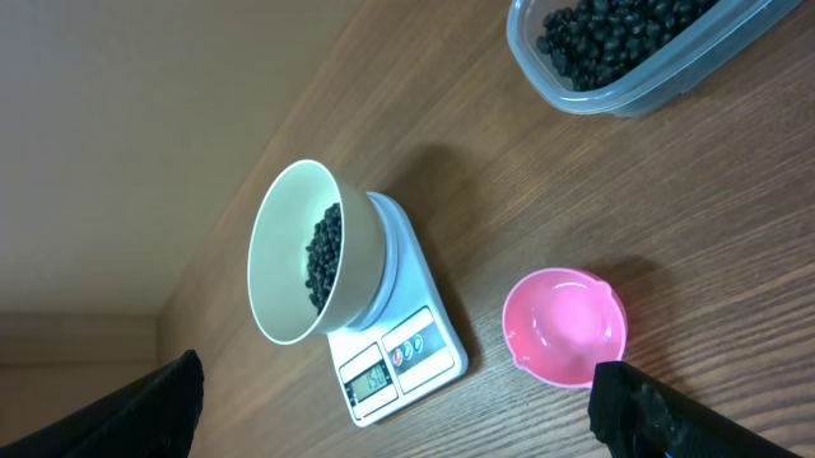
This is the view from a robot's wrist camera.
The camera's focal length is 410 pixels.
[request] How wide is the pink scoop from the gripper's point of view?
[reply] 7.2 cm
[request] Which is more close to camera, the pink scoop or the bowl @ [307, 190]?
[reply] The pink scoop
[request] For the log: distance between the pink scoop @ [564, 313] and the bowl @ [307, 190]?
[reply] 26.8 cm
